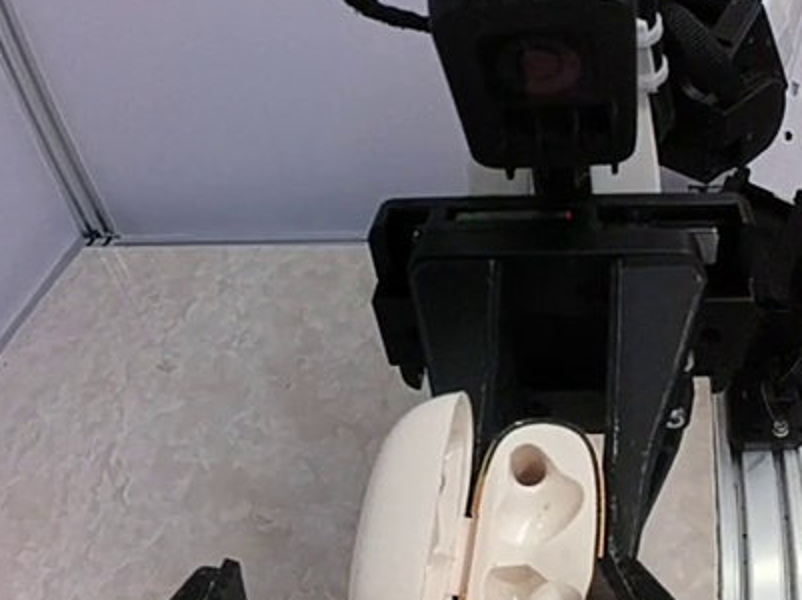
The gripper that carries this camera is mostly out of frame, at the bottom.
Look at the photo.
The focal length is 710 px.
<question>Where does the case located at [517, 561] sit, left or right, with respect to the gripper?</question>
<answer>Right.</answer>
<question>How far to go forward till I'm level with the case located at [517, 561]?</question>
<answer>1.3 cm.</answer>
